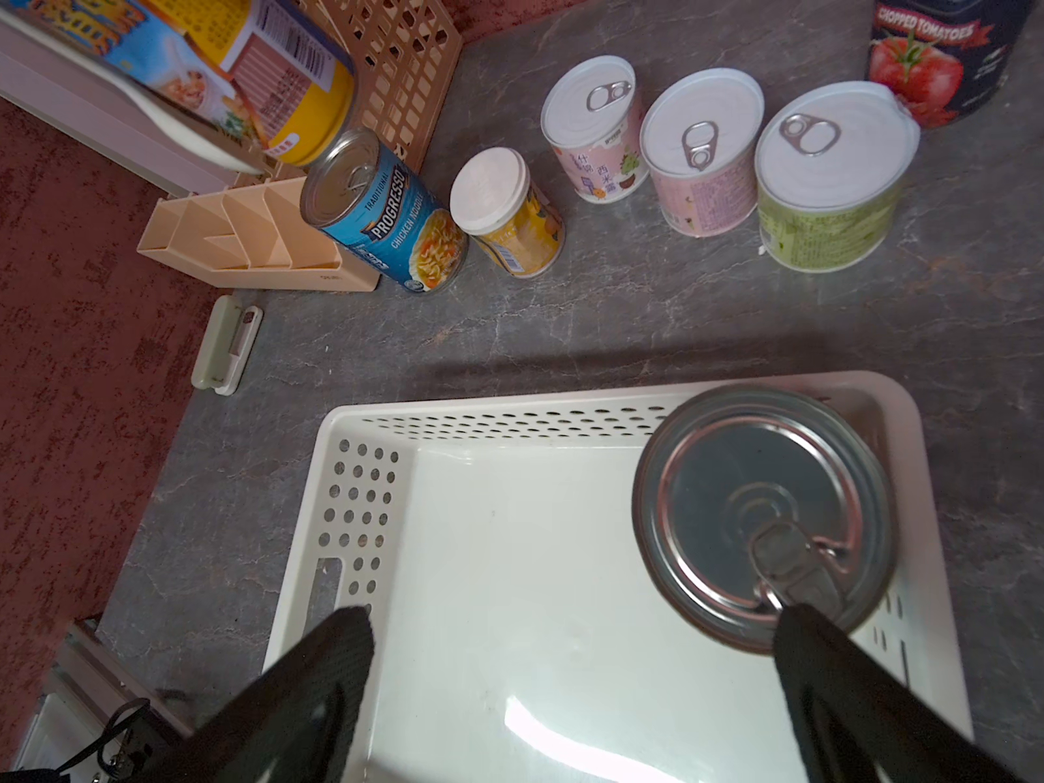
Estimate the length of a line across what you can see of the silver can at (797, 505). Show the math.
Real size ≈ 8.6 cm
Endpoints: (640, 550), (888, 480)
Apparent size = sqrt((888 - 640)^2 + (550 - 480)^2) = 258 px
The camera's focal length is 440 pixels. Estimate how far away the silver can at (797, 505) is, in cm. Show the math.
Depth = focal length * real size / apparent size = 440 * 8.6 / 258 = 14.7 cm
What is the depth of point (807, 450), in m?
0.154
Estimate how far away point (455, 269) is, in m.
0.414
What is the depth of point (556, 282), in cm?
36.5
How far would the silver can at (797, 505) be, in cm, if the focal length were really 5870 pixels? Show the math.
Depth = focal length * real size / apparent size = 5870 * 8.6 / 258 = 195.7 cm
